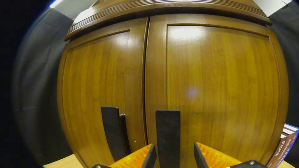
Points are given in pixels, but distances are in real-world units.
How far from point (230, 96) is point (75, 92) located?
325 millimetres

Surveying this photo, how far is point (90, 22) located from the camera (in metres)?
0.218

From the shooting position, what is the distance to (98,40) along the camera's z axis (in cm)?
21.9

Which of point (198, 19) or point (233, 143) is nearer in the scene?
point (233, 143)

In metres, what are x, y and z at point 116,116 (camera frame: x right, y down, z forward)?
(-0.051, 0.054, 0.156)

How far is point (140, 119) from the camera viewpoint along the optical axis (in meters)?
0.173

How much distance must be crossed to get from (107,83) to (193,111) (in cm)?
16.3

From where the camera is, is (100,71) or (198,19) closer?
(198,19)

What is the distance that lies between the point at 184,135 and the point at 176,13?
0.849 feet

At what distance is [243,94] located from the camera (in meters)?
0.128

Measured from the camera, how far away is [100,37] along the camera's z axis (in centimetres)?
22.0

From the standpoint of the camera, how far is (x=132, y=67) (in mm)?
188

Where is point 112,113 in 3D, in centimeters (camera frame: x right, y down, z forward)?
(-5.9, 4.9, 15.8)

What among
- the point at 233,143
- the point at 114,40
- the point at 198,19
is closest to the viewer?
the point at 233,143

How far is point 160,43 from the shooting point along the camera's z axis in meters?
0.174

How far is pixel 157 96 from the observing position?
169mm

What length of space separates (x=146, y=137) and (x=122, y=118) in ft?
0.186
